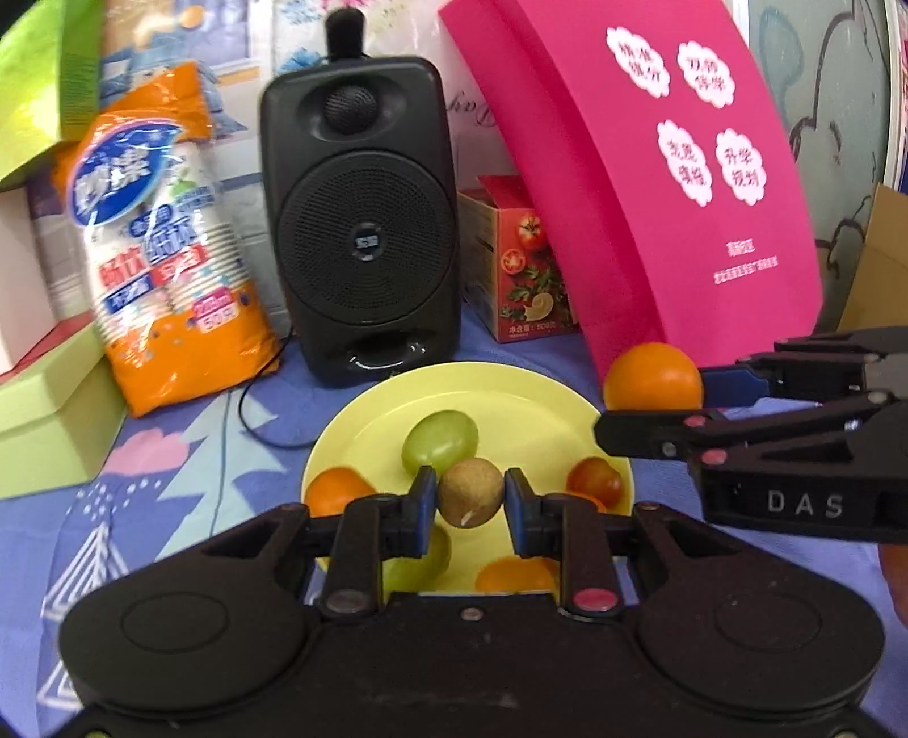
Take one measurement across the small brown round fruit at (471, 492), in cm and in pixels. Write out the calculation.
Physical span ≈ 2.4 cm
Edge pixels: (471, 457), (471, 528)
Apparent span = 528 − 457 = 71 px
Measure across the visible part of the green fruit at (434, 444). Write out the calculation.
Physical span ≈ 4.6 cm
Edge pixels: (402, 463), (475, 422)
Apparent span = √((475 − 402)² + (463 − 422)²) = 84 px
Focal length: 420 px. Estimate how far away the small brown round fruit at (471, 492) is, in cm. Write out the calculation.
Distance from the camera = focal length × physical span ÷ apparent span = 420 × 2.4 ÷ 71 = 14.2 cm
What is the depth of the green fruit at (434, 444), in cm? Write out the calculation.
Distance from the camera = focal length × physical span ÷ apparent span = 420 × 4.6 ÷ 84 = 23.0 cm
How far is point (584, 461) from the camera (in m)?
0.219
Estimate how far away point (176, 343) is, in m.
0.263
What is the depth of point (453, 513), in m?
0.139
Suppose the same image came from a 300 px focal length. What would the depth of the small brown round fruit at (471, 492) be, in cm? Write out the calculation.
Distance from the camera = focal length × physical span ÷ apparent span = 300 × 2.4 ÷ 71 = 10.1 cm
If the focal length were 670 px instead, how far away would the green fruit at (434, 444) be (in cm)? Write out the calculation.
Distance from the camera = focal length × physical span ÷ apparent span = 670 × 4.6 ÷ 84 = 36.7 cm
